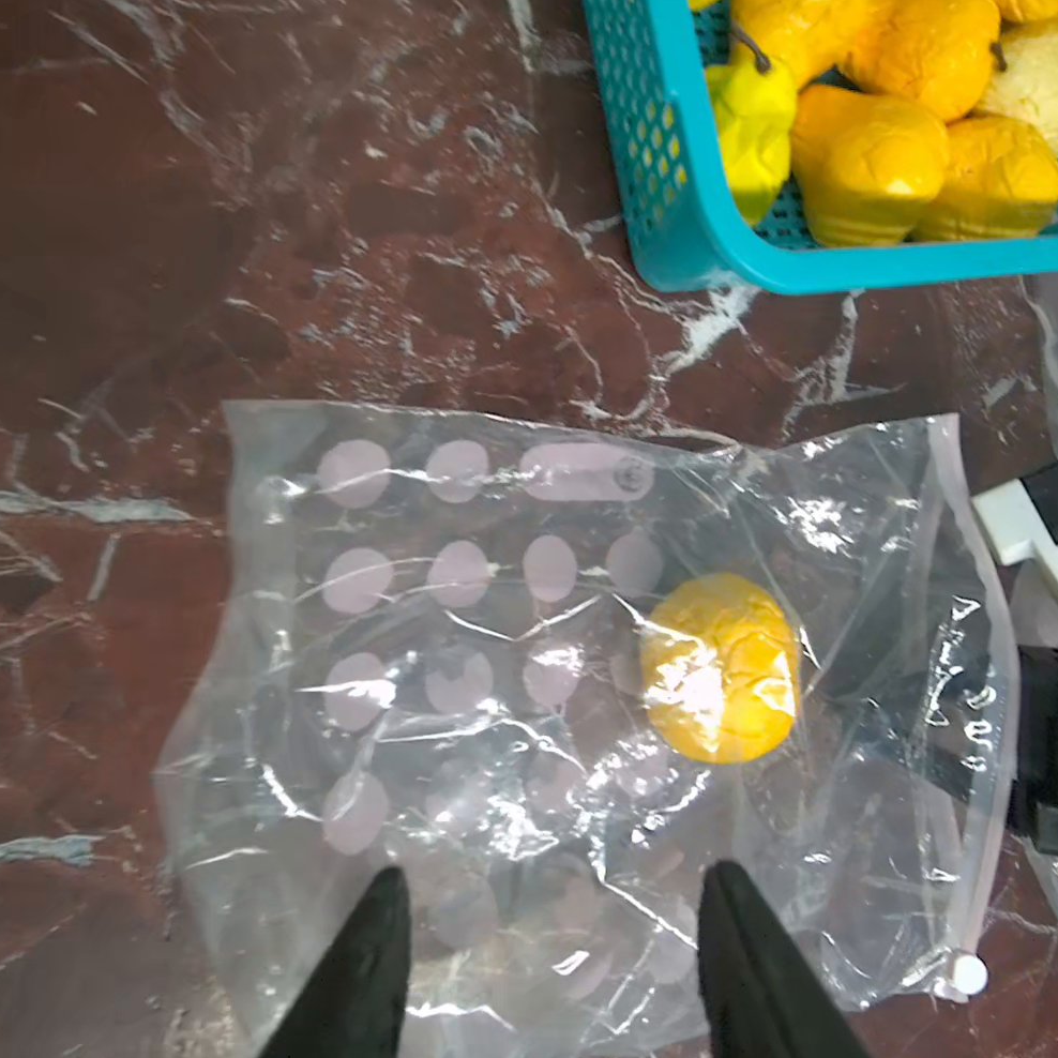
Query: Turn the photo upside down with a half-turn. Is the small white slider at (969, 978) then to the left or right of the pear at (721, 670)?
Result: left
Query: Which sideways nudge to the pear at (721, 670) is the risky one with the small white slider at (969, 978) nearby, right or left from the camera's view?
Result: right
